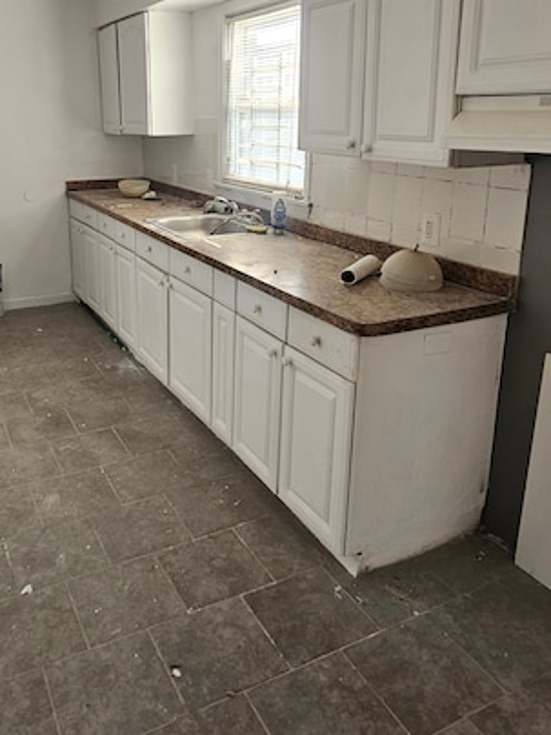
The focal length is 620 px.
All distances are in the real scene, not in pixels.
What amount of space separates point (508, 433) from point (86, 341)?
9.17 feet

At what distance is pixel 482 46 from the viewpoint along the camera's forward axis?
5.69 feet

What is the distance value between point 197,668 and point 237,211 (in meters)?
2.42

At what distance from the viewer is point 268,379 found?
2467 mm

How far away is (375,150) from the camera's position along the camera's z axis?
2160mm

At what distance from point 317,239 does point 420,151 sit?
1.08 m

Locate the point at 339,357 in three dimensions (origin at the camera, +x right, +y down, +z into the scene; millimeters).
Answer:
(193, -53, 2068)

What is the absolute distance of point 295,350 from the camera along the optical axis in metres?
2.28

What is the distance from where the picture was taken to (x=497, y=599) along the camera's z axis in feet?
7.53

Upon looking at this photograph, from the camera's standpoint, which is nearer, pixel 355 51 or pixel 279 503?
pixel 355 51

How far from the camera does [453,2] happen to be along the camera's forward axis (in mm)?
1780

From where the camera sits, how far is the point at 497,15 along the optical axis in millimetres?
1677

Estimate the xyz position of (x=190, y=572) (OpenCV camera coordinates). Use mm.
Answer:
(-313, 680, 2268)

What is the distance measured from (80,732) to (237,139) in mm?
3051

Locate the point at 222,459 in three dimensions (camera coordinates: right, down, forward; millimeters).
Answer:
(-261, 389, 2931)

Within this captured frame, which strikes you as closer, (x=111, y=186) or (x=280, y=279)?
(x=280, y=279)

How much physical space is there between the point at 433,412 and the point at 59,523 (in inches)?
57.5

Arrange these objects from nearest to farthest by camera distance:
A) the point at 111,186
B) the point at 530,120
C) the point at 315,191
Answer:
the point at 530,120
the point at 315,191
the point at 111,186

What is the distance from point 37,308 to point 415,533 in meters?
3.50

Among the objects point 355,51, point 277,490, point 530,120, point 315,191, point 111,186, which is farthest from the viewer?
point 111,186

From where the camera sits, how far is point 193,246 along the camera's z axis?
285 centimetres

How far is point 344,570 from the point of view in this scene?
235 cm
